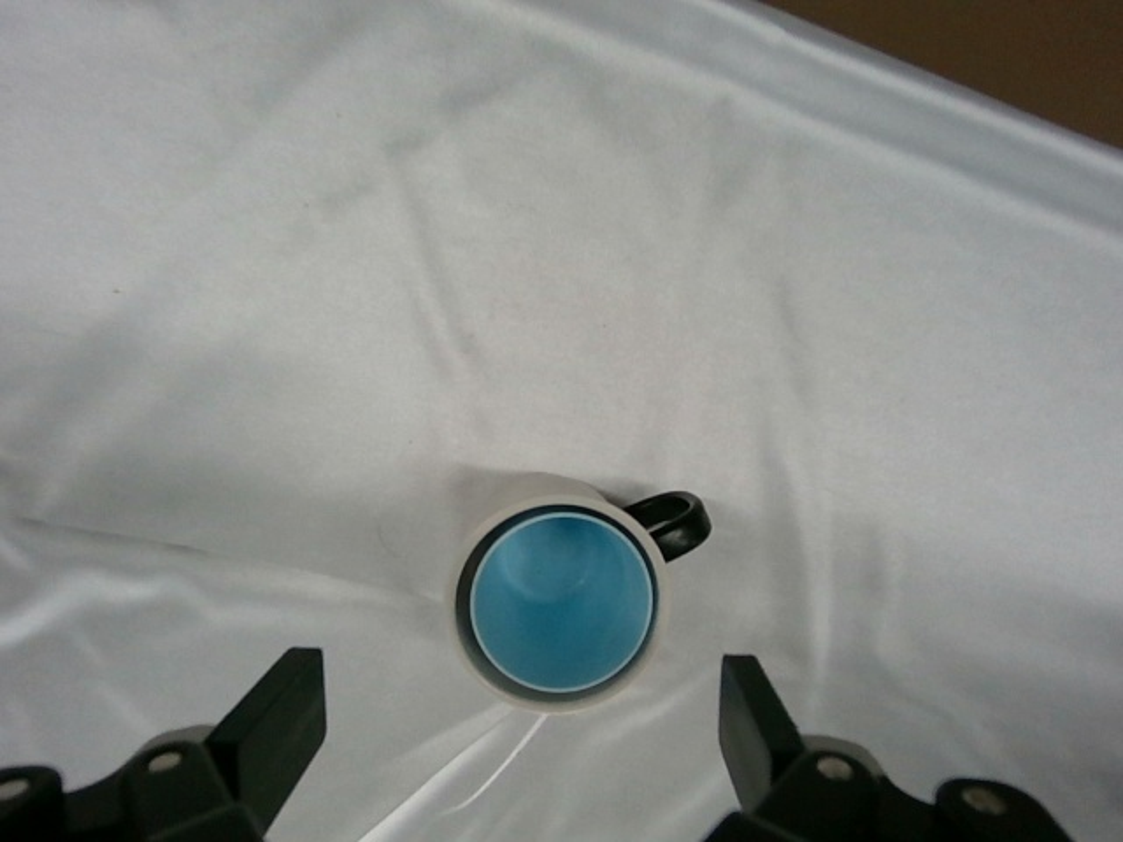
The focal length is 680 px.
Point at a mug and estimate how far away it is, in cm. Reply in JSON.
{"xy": [558, 592], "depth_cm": 35.8}
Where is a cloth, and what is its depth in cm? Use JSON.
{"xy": [353, 264], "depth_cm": 34.5}
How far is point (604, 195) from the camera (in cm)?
35.4
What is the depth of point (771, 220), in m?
0.363
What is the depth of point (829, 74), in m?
0.359
